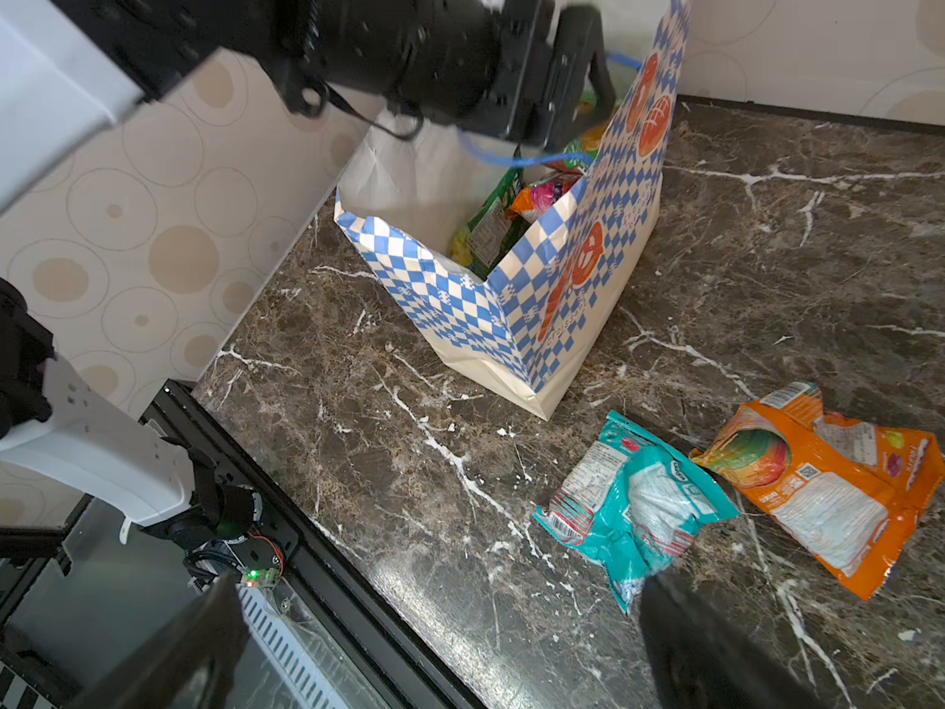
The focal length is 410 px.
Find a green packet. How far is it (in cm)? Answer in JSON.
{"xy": [635, 501], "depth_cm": 37.0}
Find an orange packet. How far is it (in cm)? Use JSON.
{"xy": [843, 478], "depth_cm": 31.5}
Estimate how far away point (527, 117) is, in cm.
23.9
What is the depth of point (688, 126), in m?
0.539
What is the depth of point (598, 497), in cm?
38.0
